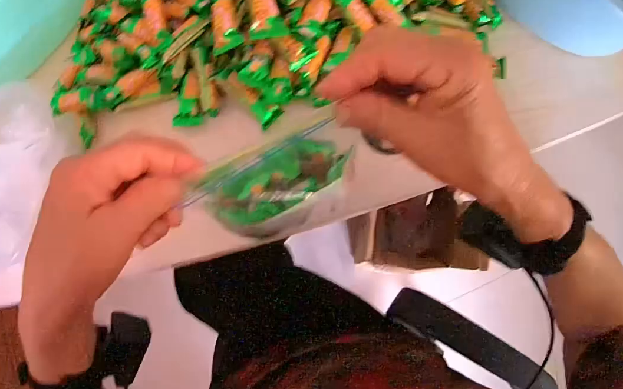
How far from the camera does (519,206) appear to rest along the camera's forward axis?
176mm

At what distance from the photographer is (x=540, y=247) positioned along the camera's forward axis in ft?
0.706

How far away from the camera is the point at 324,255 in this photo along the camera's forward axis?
3.500ft

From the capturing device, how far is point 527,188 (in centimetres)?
17.4

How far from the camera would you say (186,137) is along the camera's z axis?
0.369m

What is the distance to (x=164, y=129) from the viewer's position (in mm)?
372

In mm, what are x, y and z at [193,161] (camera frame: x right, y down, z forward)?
(-67, -19, 197)

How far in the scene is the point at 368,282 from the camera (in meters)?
1.062

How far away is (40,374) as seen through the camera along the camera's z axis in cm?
15.8

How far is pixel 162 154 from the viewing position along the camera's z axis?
0.183 m

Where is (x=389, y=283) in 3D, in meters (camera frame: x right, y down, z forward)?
(0.241, 0.266, 1.053)
